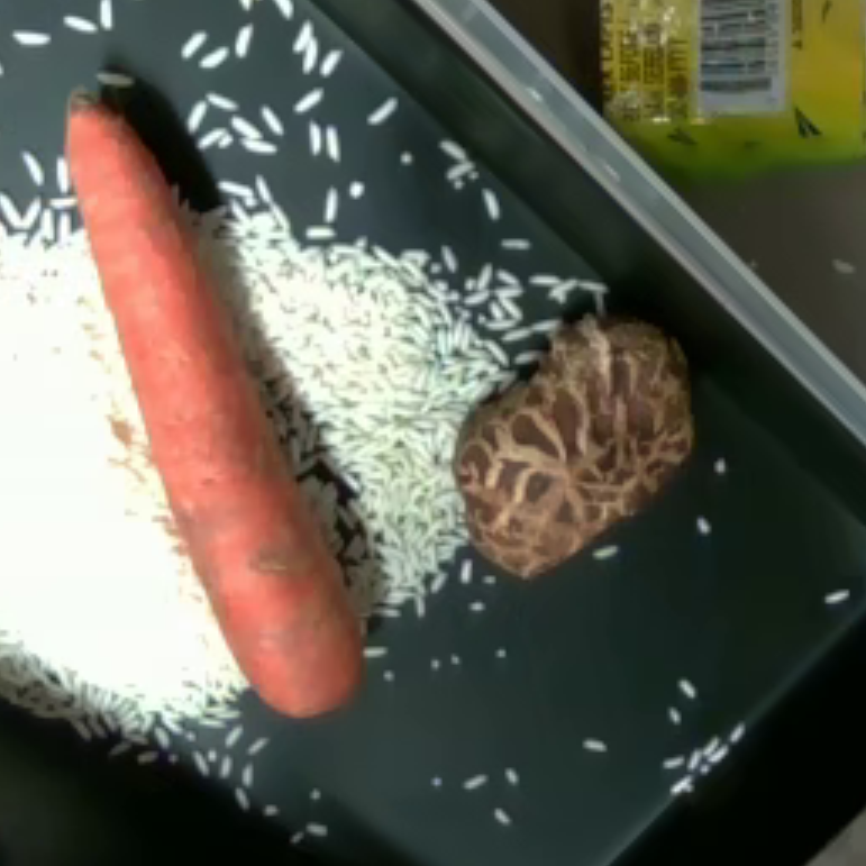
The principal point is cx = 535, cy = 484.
Provide the 3D position vector of the carrot in the camera's frame, axes x right, y forward, z up, in meters.
-0.056, 0.229, -0.020
